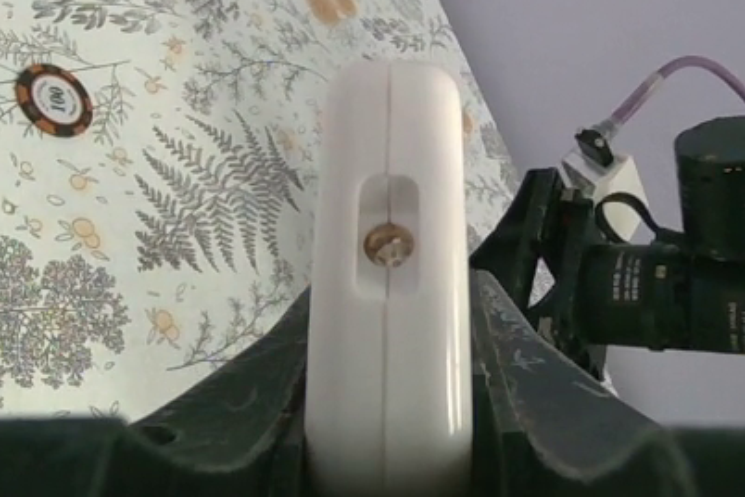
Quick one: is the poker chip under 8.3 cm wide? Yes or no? Yes.
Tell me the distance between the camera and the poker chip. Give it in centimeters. Estimated at 39.5 cm.
